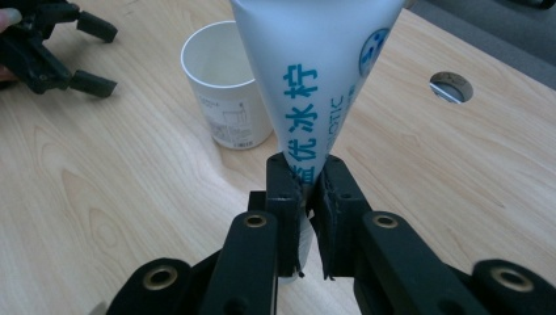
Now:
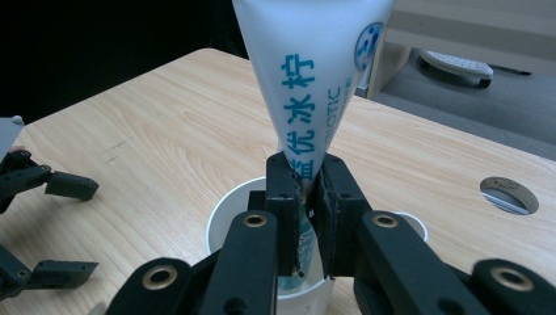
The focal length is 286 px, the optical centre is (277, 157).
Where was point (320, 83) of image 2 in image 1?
moved
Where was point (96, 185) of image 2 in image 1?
[115, 30]
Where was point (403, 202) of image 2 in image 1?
hidden
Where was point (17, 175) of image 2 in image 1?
[54, 6]
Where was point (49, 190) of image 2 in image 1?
[79, 26]
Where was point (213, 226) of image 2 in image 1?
[188, 47]
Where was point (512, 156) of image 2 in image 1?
[475, 58]
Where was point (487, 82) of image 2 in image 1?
out of view
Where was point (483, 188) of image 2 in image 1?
[433, 79]
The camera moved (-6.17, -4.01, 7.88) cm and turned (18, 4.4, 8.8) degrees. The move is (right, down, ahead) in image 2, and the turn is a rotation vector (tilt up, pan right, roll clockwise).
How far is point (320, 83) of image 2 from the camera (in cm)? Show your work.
Same point in image 1: it moved, so can't triangulate
Depth by eye ≈ 6.5 cm
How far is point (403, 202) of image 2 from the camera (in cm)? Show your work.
Same point in image 1: hidden, so can't triangulate
Depth by eye ≈ 28.4 cm
